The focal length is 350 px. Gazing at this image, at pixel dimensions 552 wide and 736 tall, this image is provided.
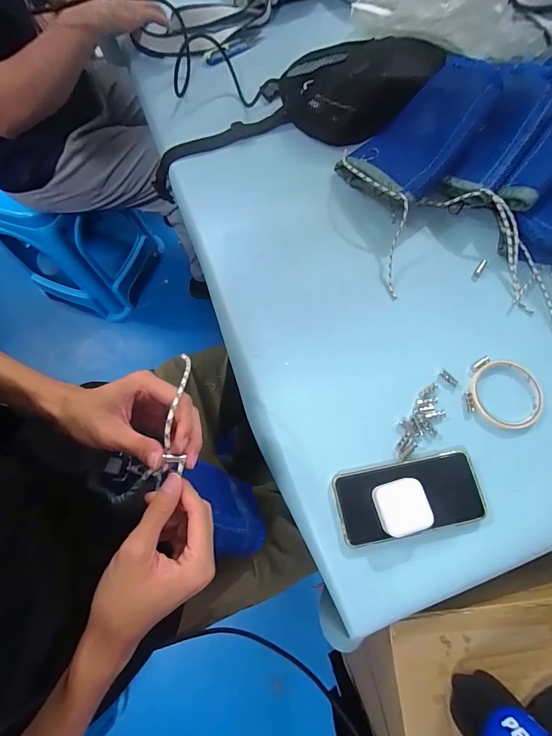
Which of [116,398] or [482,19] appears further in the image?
[482,19]

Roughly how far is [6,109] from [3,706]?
71.5 cm

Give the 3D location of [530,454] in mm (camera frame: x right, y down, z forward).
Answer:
(311, 106, 425)

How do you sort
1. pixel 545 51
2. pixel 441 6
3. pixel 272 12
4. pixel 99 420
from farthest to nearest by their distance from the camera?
pixel 272 12 → pixel 545 51 → pixel 441 6 → pixel 99 420

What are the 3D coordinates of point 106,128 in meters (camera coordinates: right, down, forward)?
(-0.366, -0.517, 0.754)

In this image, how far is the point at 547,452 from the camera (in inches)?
16.72

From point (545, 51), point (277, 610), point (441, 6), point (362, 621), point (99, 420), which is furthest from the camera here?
point (277, 610)

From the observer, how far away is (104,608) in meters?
0.262

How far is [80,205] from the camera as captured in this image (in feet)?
2.642

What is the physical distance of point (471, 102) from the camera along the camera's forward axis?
1.546 ft

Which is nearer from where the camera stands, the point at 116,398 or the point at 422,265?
the point at 116,398

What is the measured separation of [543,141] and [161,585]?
0.693 metres

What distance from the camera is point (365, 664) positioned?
27.49 inches

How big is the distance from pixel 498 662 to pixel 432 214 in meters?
0.576

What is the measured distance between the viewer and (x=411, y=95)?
521mm

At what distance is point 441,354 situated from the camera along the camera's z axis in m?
0.455

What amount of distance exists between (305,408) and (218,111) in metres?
0.505

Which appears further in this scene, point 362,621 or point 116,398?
point 362,621

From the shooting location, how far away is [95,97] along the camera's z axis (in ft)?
2.571

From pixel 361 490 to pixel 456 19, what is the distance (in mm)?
680

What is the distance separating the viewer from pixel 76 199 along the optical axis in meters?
0.784

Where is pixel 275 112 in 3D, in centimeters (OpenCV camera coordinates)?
(0.0, -41.2, 56.2)

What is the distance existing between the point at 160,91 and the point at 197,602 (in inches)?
30.32
